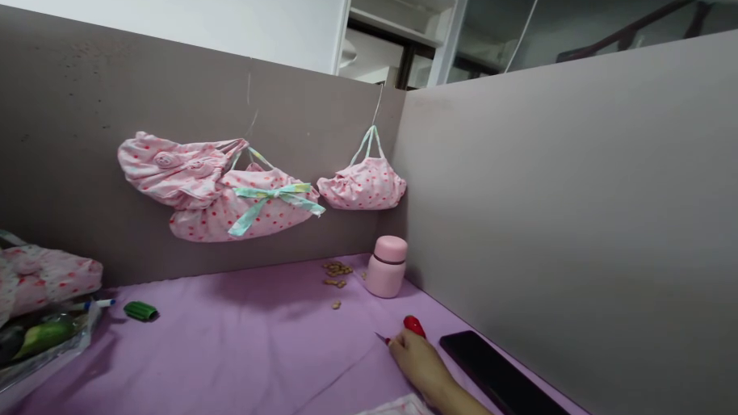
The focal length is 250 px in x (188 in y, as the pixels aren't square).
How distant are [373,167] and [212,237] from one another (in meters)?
0.364

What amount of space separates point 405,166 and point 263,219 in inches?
15.25

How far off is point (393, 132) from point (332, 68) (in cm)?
181.8

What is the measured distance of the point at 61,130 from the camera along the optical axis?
1.006 feet

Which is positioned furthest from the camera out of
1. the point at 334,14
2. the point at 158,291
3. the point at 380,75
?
the point at 380,75

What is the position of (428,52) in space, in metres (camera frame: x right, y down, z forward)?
(0.672, -2.306, 2.617)

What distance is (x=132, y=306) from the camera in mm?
421

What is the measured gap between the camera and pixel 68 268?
348 mm

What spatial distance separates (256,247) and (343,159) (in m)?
0.354

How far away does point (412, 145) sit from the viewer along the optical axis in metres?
0.607

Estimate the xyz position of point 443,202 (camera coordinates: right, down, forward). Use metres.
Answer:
(0.170, -0.022, 0.632)

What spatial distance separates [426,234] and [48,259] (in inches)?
28.11

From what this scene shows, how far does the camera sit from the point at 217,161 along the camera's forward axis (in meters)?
0.385

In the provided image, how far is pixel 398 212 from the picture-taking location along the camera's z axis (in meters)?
0.691

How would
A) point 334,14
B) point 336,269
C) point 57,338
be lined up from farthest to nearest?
1. point 334,14
2. point 336,269
3. point 57,338

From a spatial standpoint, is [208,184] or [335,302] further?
[335,302]

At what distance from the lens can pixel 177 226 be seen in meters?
0.382

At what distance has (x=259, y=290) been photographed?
0.543m

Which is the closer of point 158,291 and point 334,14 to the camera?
point 158,291

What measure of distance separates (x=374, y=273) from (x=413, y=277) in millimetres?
138

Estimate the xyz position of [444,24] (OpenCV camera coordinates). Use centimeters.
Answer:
(81.1, -257.1, 243.3)

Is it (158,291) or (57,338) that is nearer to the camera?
(57,338)

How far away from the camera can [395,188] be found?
61.2 centimetres
